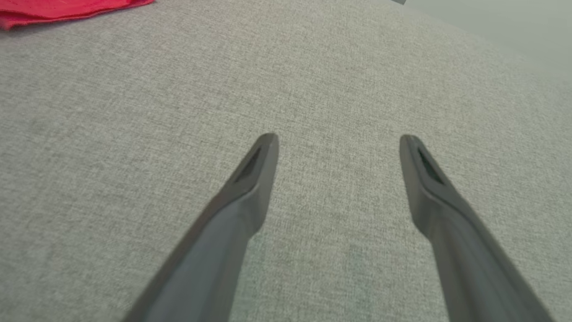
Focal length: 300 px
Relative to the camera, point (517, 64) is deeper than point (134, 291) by 19 centimeters.
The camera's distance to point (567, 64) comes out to 63 centimeters.
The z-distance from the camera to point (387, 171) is 18 centimeters.
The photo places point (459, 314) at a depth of 6 centimeters.
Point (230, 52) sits 21 centimeters from the camera.
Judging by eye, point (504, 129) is 23 centimeters from the camera.
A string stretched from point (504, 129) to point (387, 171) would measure 13 centimeters.
